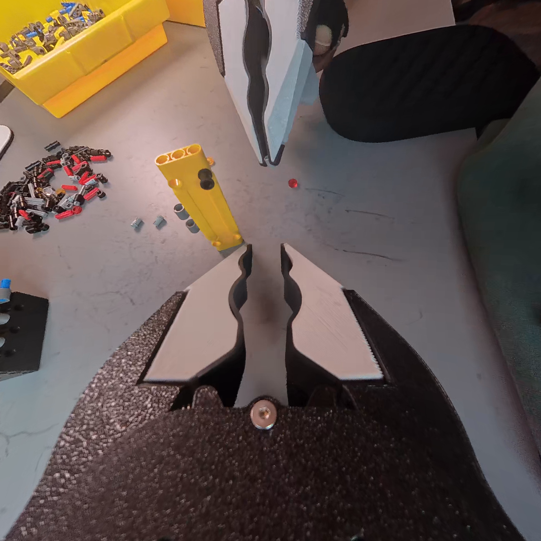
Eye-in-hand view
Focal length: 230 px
The distance from the camera to the spot at pixel 530,106 is 137 mm.
The spot at pixel 142,127 appears at a camera distance of 262 mm.
From where the picture was taken, the spot at pixel 521,68 is about 198 mm away.
Seen from the camera, the spot at pixel 62,414 lies at a depth of 155 mm.
The range from the camera to the spot at pixel 115,91 is 296 mm.
Of the spot at pixel 500,210 and the spot at pixel 298,129, the camera is closer to the spot at pixel 500,210.
